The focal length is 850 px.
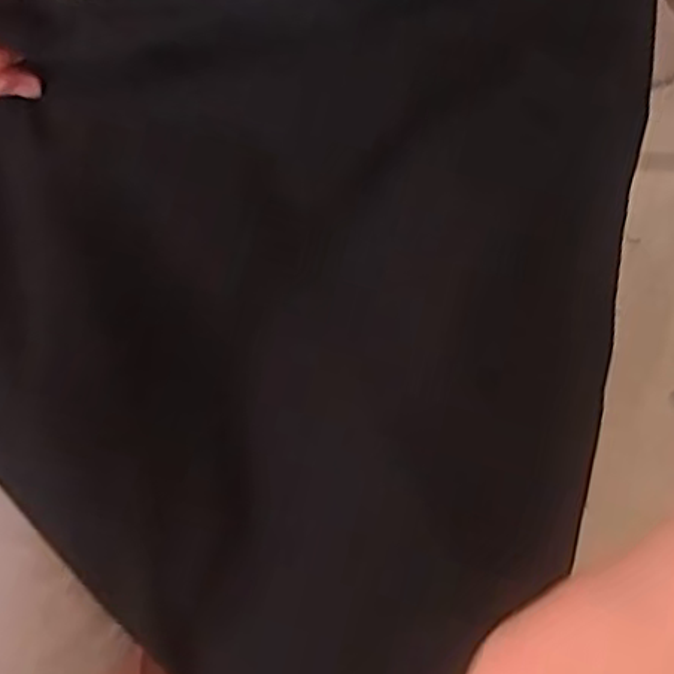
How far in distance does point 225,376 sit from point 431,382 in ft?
0.30

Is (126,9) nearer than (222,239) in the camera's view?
Yes

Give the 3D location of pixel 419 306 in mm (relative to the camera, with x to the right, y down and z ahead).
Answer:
(36, -15, 380)

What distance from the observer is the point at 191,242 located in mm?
384

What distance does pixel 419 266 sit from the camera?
1.243 ft

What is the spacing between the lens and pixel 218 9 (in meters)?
0.35

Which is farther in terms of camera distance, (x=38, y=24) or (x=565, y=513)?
(x=565, y=513)

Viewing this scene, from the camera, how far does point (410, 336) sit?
38.0 cm

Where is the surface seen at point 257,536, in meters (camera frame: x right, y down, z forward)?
(-0.035, 0.084, 0.402)

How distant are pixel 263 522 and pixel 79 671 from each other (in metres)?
0.11

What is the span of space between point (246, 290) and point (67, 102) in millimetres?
123

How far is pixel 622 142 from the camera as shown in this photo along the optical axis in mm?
417

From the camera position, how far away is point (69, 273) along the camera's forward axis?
0.38 metres

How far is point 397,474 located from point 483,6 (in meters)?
0.20

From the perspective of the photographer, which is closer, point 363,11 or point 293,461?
point 363,11

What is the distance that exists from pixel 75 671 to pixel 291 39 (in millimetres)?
297

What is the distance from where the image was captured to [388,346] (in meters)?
0.38

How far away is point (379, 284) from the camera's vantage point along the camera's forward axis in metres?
0.38

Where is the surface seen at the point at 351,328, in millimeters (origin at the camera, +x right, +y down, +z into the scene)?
(6, -6, 385)

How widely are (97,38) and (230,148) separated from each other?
0.07 meters

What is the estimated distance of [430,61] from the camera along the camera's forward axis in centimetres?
35.7
